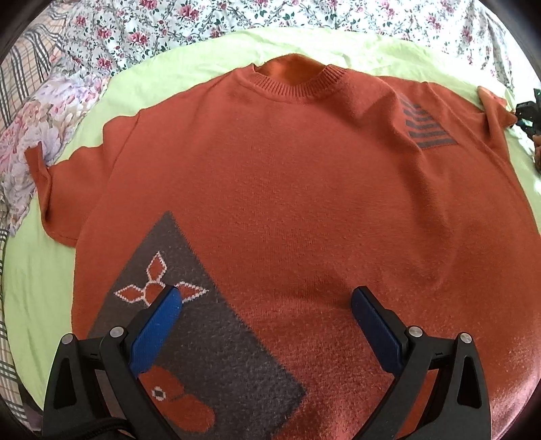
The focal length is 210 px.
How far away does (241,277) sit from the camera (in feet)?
0.404

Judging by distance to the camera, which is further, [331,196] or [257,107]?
[257,107]

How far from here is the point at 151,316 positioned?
0.251 ft

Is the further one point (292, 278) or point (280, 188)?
point (280, 188)

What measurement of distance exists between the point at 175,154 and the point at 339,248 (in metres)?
0.166

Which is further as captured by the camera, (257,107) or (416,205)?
(257,107)

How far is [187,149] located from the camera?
18.0cm

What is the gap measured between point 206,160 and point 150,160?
0.065 metres

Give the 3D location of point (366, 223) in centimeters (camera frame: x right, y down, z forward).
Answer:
(6.8, -0.3, 13.1)

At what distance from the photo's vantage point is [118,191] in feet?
0.546

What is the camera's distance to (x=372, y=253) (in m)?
0.123

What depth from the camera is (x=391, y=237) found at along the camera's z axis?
0.414 ft

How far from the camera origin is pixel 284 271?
0.123 metres

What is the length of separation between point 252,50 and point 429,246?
1.254 feet

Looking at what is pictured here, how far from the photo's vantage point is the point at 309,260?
4.90 inches

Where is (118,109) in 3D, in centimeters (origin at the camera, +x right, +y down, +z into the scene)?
(-28.1, -22.2, 27.3)

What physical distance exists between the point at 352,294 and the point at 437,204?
107 millimetres
